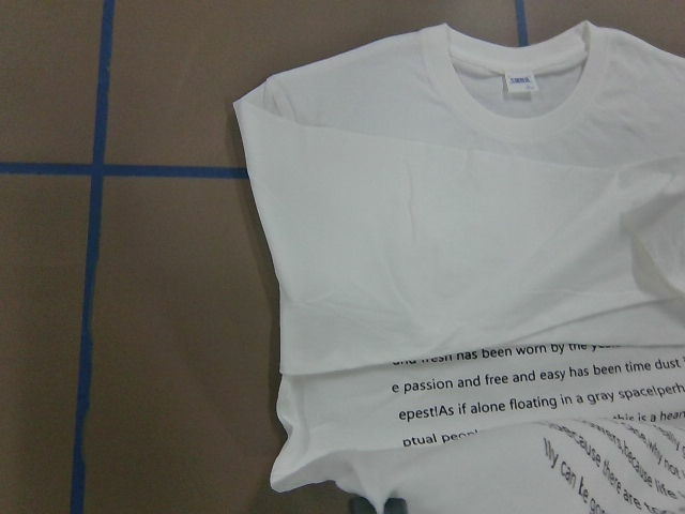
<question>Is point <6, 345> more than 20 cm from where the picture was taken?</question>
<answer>yes</answer>
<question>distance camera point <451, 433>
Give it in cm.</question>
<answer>42.0</answer>
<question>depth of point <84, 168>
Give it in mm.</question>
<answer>426</answer>
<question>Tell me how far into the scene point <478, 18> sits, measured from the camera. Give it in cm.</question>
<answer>49.7</answer>
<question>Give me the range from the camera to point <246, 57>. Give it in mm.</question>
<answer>463</answer>
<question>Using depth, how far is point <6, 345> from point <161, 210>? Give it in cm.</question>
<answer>16.1</answer>
